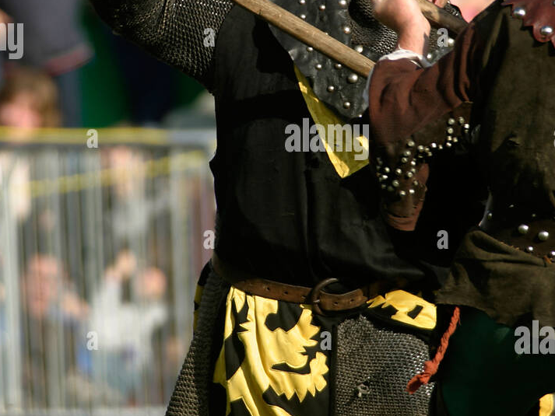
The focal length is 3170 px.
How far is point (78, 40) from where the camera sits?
17354 mm

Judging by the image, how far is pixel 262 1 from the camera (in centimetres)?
772

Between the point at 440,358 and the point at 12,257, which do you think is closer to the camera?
the point at 440,358

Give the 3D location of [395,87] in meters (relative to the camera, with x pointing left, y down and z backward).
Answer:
(-0.26, -0.27, -6.99)

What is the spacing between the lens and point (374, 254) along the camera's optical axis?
8.02m

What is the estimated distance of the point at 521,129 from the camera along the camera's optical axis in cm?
666

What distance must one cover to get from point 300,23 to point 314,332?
0.88 meters

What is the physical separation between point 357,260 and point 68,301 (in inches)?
235

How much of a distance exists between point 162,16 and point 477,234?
1.53 metres

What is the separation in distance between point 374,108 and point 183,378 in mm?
1545

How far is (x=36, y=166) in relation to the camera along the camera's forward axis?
13994 mm

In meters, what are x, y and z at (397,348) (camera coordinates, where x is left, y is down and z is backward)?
(-0.31, 0.36, -8.16)

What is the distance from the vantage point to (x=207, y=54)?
329 inches

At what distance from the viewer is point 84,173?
13991 mm

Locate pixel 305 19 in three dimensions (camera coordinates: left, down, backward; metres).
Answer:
(-0.07, -0.48, -8.10)

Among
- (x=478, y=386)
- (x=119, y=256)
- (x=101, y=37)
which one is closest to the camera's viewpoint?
(x=478, y=386)

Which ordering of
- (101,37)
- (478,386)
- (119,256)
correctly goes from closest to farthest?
(478,386), (119,256), (101,37)

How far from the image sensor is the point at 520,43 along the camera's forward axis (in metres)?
6.65

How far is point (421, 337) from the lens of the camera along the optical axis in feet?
26.9

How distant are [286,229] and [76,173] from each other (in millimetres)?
6047

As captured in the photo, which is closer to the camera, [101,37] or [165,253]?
[165,253]

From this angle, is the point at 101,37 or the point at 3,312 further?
the point at 101,37

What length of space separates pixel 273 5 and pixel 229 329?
920mm
